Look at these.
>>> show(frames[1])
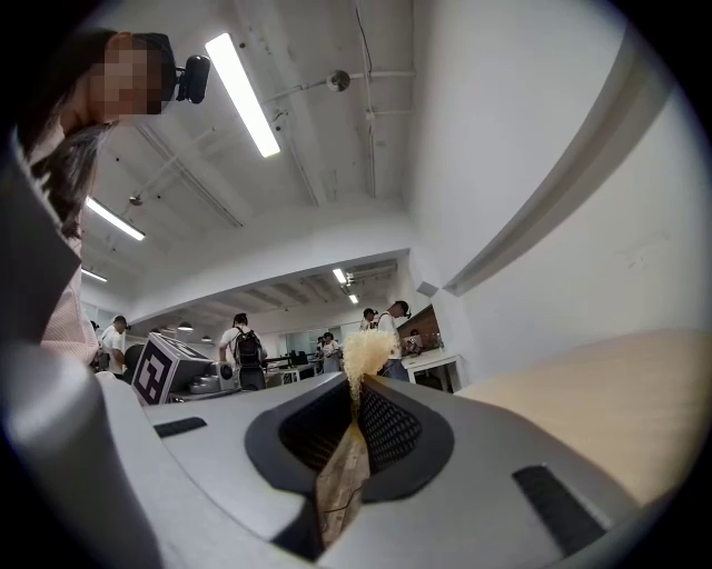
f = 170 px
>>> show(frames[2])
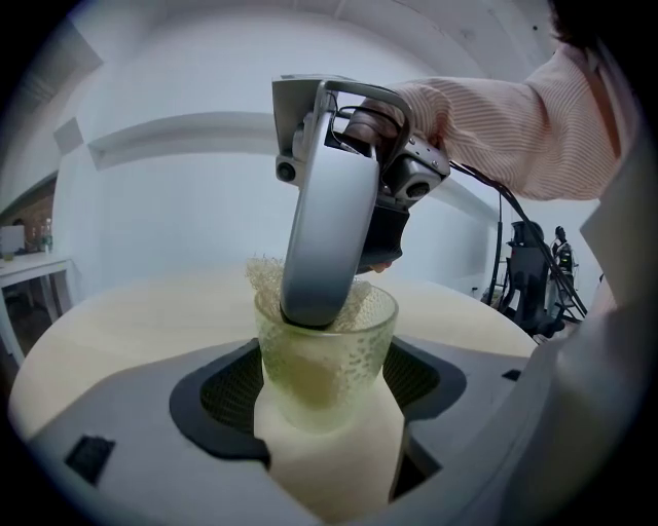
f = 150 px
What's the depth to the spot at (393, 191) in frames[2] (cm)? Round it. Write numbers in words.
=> Eleven centimetres
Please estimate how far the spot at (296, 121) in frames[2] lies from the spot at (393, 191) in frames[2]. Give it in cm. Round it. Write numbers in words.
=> Nine centimetres
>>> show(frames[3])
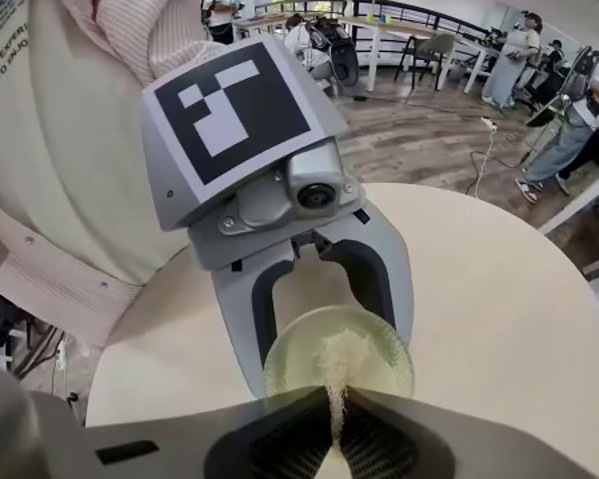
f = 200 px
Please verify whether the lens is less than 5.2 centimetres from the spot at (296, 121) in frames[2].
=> No
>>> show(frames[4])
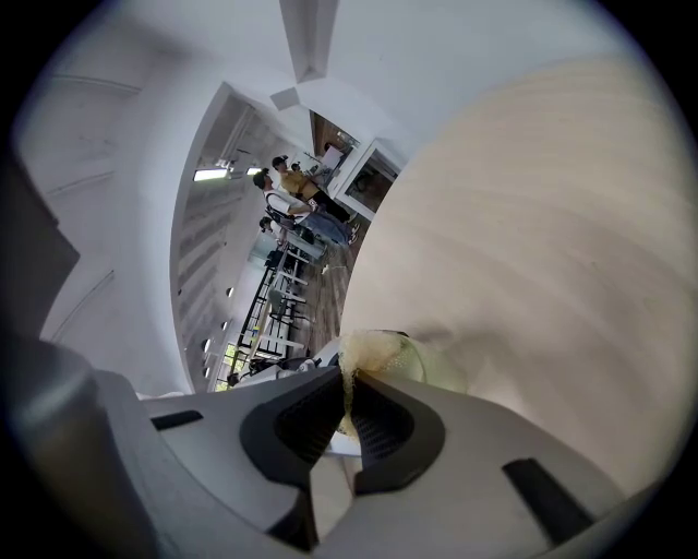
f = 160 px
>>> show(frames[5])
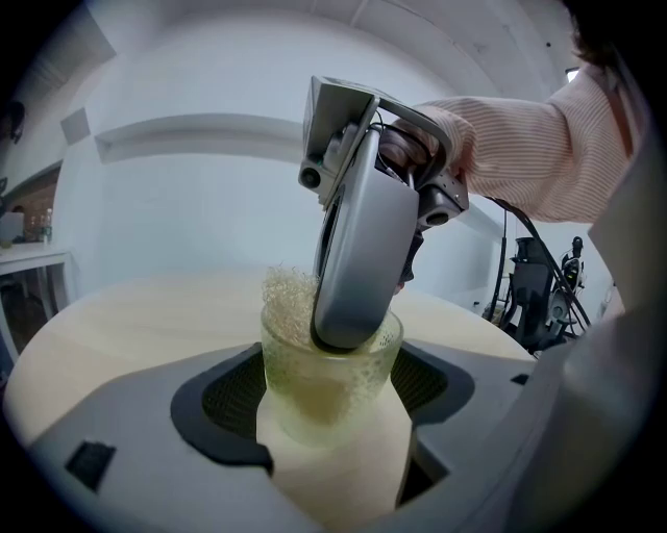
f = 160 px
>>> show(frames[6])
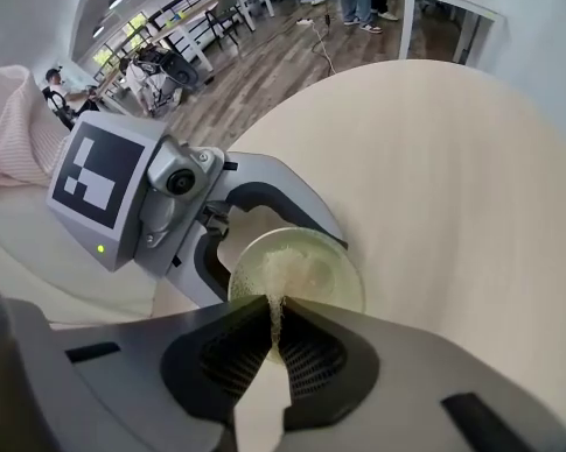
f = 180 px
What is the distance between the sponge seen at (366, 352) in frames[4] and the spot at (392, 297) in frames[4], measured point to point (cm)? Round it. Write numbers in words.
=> Seventeen centimetres
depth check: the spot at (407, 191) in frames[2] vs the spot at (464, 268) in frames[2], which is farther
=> The spot at (464, 268) in frames[2]
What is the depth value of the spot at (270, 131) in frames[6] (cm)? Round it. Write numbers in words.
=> Twenty-three centimetres
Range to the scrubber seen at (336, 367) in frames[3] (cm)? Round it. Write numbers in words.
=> Nine centimetres
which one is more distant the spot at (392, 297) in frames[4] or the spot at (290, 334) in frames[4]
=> The spot at (290, 334) in frames[4]
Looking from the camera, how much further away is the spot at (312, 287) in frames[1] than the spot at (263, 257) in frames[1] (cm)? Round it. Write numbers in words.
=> Two hundred thirty-four centimetres
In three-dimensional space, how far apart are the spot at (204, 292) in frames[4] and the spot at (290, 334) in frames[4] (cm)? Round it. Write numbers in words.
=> Three hundred thirty-eight centimetres
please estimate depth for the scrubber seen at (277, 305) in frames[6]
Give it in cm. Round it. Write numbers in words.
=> Eleven centimetres
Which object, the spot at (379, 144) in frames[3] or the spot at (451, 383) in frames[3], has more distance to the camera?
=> The spot at (379, 144) in frames[3]
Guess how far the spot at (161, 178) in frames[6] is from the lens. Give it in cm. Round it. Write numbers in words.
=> Eight centimetres
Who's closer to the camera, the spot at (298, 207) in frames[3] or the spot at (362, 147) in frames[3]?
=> The spot at (298, 207) in frames[3]
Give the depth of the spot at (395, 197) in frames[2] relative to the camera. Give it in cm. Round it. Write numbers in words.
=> Twelve centimetres
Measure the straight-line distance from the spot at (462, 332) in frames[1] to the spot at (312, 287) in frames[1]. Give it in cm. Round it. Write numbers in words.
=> Three hundred eighty-two centimetres
